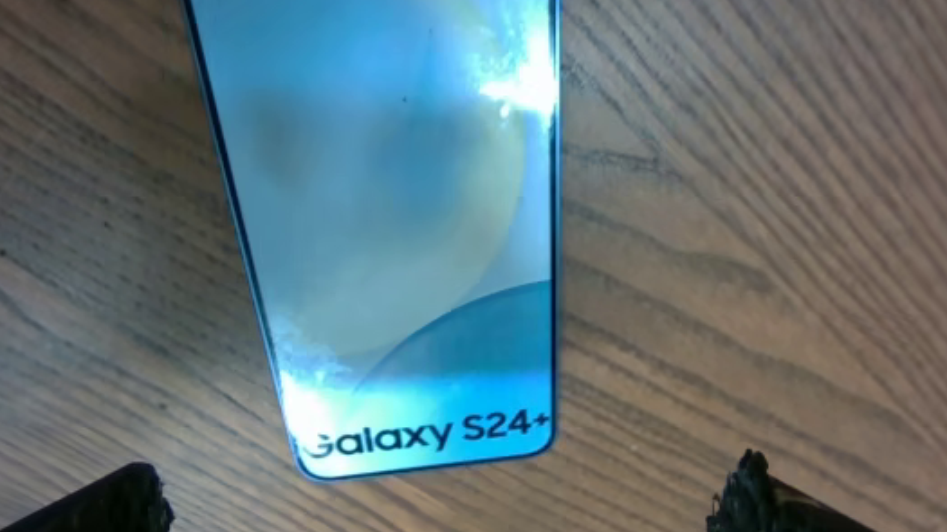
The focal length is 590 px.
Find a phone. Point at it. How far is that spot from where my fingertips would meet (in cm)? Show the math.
Where the fingertips would meet: pixel (446, 499), depth: about 9.5 cm
Phone: pixel (381, 65), depth: about 12.2 cm
Forward = object depth - fingertip depth = 12.2 - 9.5 = 2.7 cm
Right of the fingertips: about -1.4 cm
Down from the fingertips: about -8.1 cm
Straight-line distance = sqrt(forward^2 + right^2 + down^2) = sqrt(2.7^2 + (-1.4)^2 + (-8.1)^2) = 8.7 cm
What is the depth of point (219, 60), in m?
0.12
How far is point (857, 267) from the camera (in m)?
0.17
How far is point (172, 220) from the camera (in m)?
0.14
